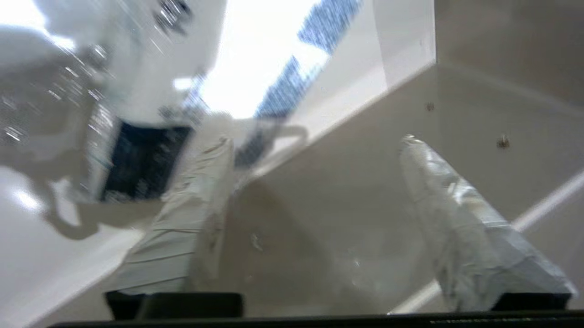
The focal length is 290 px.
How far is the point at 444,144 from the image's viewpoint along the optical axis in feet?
0.666

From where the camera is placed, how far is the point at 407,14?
0.227 m

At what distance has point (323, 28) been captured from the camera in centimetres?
15.6

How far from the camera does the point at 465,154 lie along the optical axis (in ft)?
0.629

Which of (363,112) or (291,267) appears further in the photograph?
(363,112)

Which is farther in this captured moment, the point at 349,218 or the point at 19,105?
the point at 349,218

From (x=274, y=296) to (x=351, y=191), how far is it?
86mm

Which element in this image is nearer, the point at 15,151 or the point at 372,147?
the point at 15,151

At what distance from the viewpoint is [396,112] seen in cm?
23.8

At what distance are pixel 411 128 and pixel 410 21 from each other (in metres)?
0.086

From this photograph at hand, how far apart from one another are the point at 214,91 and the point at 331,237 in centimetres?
11.3

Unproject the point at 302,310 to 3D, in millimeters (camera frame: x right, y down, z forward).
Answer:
(5, 84, 170)

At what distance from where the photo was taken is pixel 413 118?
228mm

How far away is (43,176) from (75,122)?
0.041m

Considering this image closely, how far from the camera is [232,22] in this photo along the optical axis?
15.5 centimetres

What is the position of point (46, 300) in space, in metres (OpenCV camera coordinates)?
(-0.193, 0.106, 0.229)

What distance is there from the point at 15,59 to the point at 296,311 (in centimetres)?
18.8

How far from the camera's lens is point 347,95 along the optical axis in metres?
0.237

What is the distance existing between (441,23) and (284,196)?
19.3 centimetres

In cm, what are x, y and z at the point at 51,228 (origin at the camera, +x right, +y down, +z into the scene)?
(-16.5, 4.3, 19.9)

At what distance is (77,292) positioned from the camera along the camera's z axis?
0.225m
